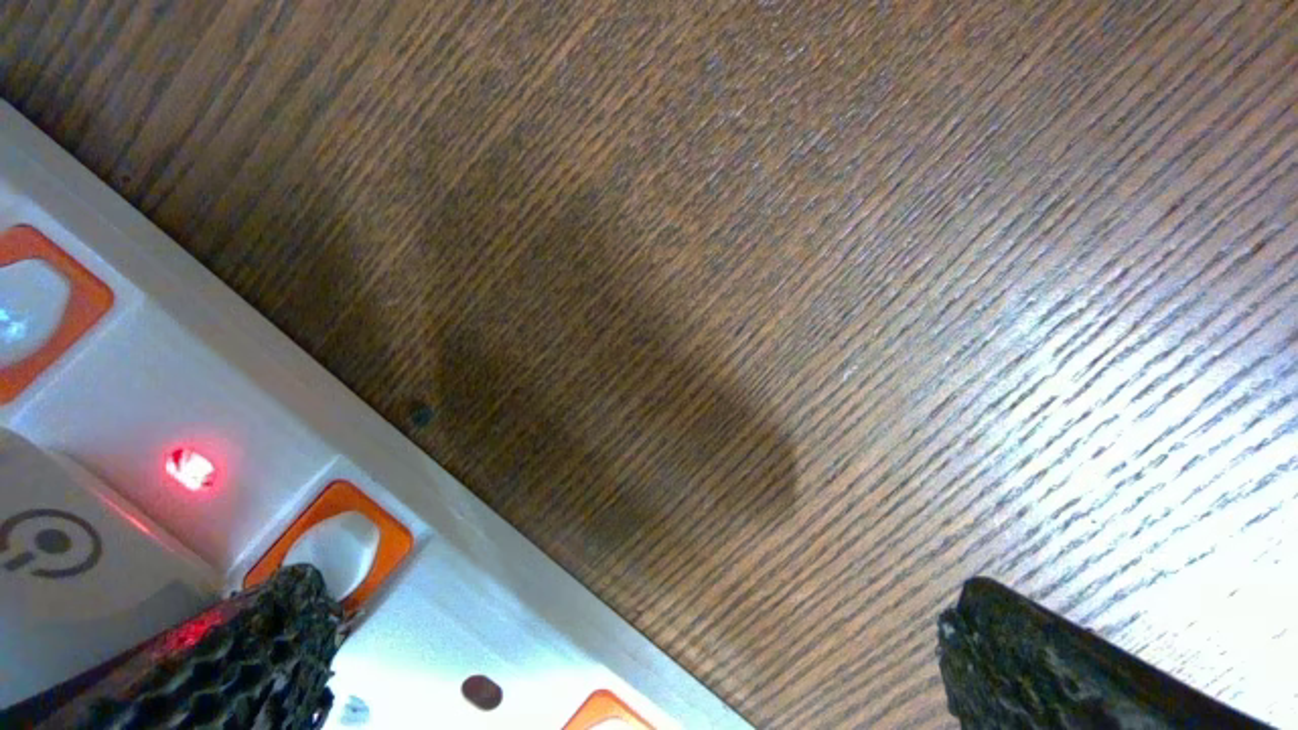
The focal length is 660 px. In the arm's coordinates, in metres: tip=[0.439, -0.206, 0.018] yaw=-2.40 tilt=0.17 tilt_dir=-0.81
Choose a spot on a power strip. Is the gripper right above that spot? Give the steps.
Power strip: at (183, 378)
Spot straight below the gripper: (643, 510)
Gap right in the picture: about -0.066 m
Gap up in the picture: about 0.031 m
Picture right, in the arm's axes = (cos(yaw), sin(yaw)) = (cos(-2.40), sin(-2.40)) = (-0.737, -0.675)
Picture up, in the arm's axes = (-sin(yaw), cos(yaw)) = (0.675, -0.737)
Move = gap right * picture right + gap up * picture up = -0.066 * (-0.737, -0.675) + 0.031 * (0.675, -0.737) = (0.070, 0.022) m
Goal = tip + move = (0.439, -0.206) + (0.070, 0.022) = (0.509, -0.184) m
Distance to move = sqrt(0.070^2 + 0.022^2) = 0.073 m
Lined up (within 0.02 m)? 0.073 >= 0.02, so no
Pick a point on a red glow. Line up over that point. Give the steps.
Red glow: at (191, 469)
Spot straight below the gripper: (643, 510)
Gap right in the picture: about -0.065 m
Gap up in the picture: about 0.019 m
Picture right, in the arm's axes = (cos(yaw), sin(yaw)) = (cos(-2.40), sin(-2.40)) = (-0.737, -0.675)
Picture up, in the arm's axes = (-sin(yaw), cos(yaw)) = (0.675, -0.737)
Move = gap right * picture right + gap up * picture up = -0.065 * (-0.737, -0.675) + 0.019 * (0.675, -0.737) = (0.061, 0.030) m
Goal = tip + move = (0.439, -0.206) + (0.061, 0.030) = (0.500, -0.176) m
Distance to move = sqrt(0.061^2 + 0.030^2) = 0.068 m
Lined up before moving (within 0.02 m)? 0.068 >= 0.02, so no
